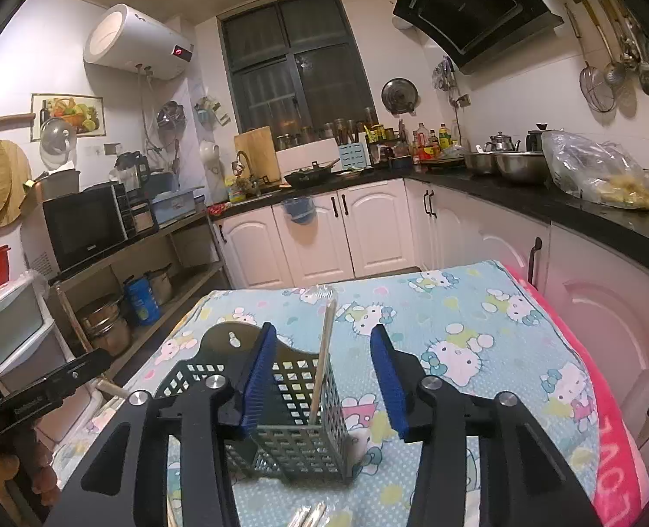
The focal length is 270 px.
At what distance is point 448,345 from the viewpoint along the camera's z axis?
34.7 cm

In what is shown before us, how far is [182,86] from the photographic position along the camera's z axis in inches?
60.13

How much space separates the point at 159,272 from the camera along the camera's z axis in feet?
3.90

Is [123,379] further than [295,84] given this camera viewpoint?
No

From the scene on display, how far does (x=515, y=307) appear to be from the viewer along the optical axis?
0.37m

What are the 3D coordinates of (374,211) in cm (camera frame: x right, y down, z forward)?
(30.2, -31.4, 156.3)

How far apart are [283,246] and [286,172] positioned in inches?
27.98

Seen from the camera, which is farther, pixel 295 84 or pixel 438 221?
pixel 295 84

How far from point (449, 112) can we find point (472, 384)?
199.2 cm

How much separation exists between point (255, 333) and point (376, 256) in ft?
4.94

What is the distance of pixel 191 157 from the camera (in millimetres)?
1726

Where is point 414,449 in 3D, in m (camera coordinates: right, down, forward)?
(0.092, 0.188, 0.211)

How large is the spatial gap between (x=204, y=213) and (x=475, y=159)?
4.934 feet

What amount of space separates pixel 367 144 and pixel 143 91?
1799mm

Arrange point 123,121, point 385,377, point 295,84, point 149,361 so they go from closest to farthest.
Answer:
point 385,377 < point 149,361 < point 123,121 < point 295,84

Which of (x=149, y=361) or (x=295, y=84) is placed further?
(x=295, y=84)

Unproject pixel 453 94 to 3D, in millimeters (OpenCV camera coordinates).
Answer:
(910, -1195, 1441)

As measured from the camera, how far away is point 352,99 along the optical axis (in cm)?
187.1

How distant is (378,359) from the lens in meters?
0.10

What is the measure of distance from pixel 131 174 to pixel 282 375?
131.0cm

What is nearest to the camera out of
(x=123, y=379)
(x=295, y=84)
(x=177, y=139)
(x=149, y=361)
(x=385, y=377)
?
(x=385, y=377)

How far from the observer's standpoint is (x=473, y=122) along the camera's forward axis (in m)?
1.33

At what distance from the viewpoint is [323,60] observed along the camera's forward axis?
5.860 feet
